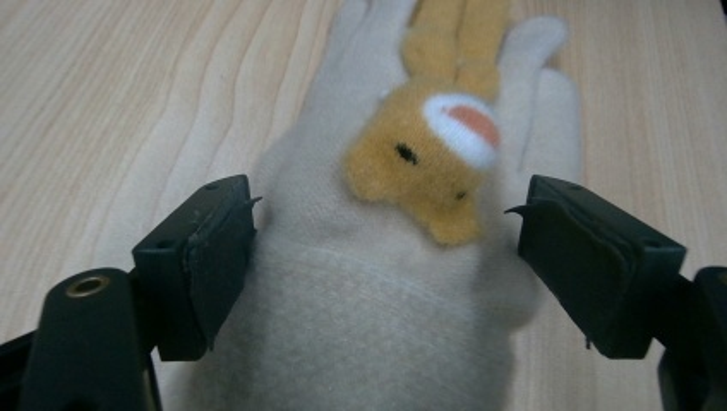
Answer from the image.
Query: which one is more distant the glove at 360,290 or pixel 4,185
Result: Pixel 4,185
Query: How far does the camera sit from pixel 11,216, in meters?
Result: 0.126 m
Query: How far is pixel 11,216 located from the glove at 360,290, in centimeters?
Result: 12.7 cm
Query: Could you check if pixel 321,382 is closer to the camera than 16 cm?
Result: Yes
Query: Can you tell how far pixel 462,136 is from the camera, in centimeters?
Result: 8.5 cm
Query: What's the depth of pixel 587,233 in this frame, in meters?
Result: 0.073 m
